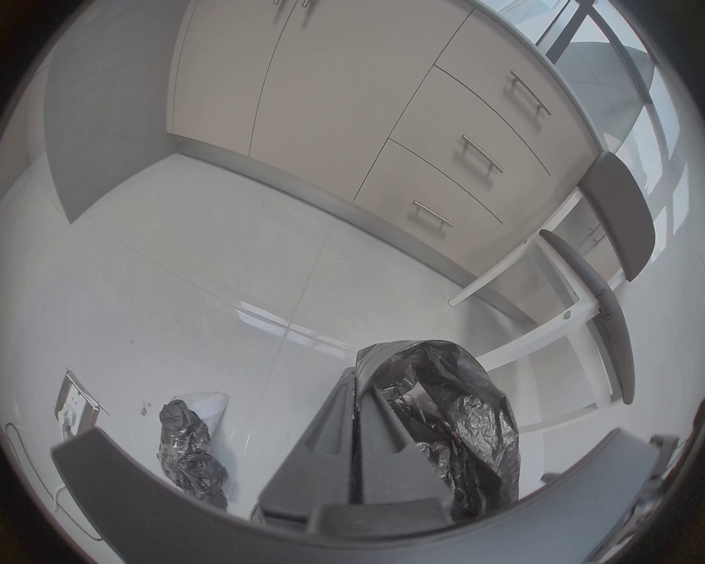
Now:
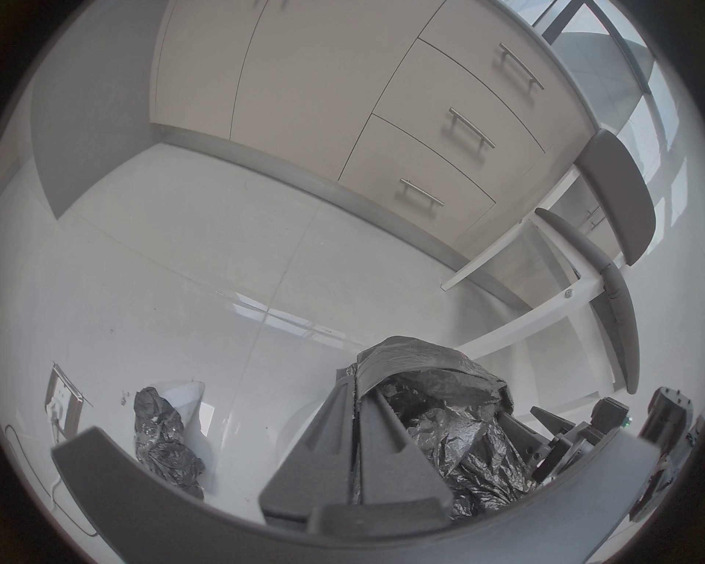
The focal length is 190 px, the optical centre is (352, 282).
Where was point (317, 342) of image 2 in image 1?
[335, 356]
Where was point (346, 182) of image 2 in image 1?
[361, 202]
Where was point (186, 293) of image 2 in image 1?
[209, 307]
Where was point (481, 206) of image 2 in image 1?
[488, 226]
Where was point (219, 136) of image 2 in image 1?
[238, 151]
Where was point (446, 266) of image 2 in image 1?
[454, 283]
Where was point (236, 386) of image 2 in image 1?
[259, 398]
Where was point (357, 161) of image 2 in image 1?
[372, 183]
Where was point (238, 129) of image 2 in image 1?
[258, 146]
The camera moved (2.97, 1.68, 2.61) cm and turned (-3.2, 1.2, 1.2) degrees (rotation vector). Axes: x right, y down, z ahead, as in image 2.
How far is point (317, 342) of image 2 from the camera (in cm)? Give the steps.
In image 1: (335, 356)
Lens distortion: small
With the camera's turn undone = (335, 356) rotated by (3.2, -1.2, -1.2) degrees = (333, 345)
Shift in x = 333 - 317 = 16 px
Pixels from centre = 333 - 352 = -19 px
Depth = (focal length · move right - pixels from centre · move ahead) / shift = (190 · 2.97 - (-19) · 2.61) / 16 = (564.3 - (-49.59)) / 16 = 613.89 / 16 = 38.4 cm
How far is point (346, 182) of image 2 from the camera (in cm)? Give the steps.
In image 1: (361, 202)
Lens distortion: too large to triangulate
Depth by eye ≈ 52.8 cm
